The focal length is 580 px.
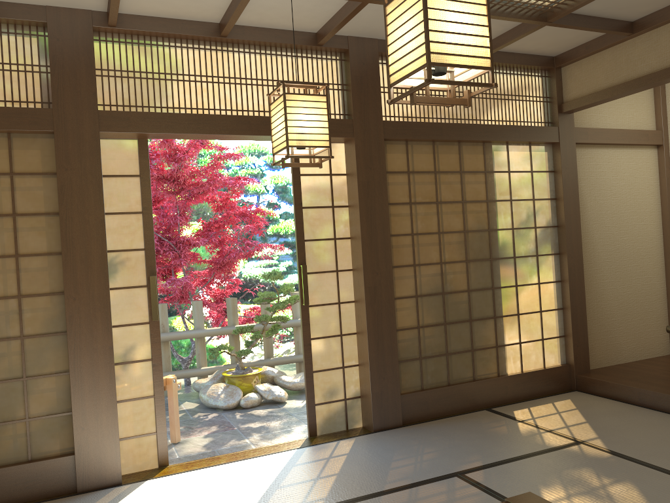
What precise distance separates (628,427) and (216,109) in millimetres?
3665

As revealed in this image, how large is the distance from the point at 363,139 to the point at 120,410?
8.46 feet

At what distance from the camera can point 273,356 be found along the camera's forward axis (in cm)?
697

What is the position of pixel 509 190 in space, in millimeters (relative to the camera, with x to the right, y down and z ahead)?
(1525, -529, 5073)

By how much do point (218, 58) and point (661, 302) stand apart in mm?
4798

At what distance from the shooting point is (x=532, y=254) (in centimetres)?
516

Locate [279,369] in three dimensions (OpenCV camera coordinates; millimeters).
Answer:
(-770, 1636, 8081)

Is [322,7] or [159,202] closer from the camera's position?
[322,7]

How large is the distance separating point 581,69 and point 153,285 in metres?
3.97

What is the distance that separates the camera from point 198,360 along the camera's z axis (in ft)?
21.7

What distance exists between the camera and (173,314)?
10.0 m

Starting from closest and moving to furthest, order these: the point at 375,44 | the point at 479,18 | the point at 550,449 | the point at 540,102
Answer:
the point at 479,18, the point at 550,449, the point at 375,44, the point at 540,102

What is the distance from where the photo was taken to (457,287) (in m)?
4.83

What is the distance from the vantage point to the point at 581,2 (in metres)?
3.83

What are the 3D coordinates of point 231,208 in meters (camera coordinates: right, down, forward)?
(-1.40, -0.58, 7.84)

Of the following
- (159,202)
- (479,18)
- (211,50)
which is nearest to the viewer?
(479,18)

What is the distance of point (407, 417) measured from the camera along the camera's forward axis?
14.9 feet

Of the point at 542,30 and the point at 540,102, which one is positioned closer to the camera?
the point at 542,30

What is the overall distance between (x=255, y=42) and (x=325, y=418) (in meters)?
2.82

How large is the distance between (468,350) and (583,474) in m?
1.60

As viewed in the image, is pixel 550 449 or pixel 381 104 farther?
pixel 381 104

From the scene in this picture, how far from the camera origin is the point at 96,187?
3643 mm

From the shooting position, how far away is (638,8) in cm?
421
